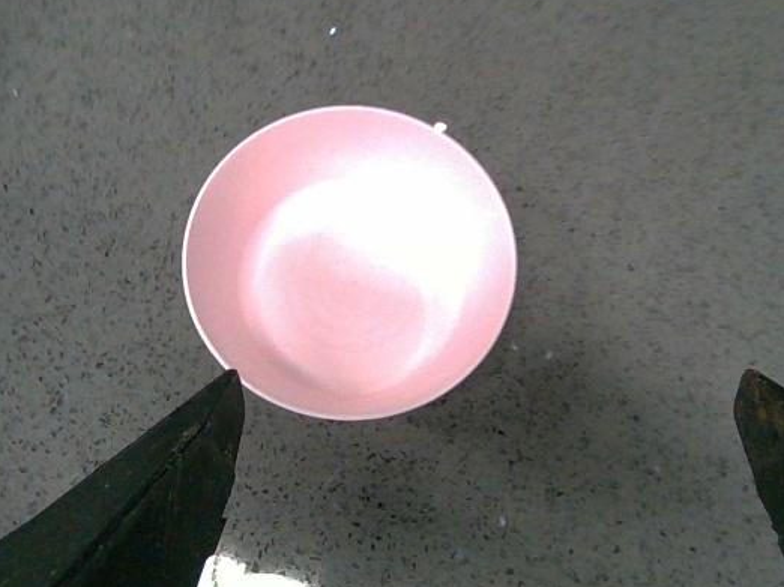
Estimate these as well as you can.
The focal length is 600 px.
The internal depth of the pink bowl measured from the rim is 4.4cm.
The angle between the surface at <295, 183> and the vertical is 24°.
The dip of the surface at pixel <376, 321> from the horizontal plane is 4°.
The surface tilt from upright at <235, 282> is 23°.
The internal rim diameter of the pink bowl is 11.5cm.
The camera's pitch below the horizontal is 74°.
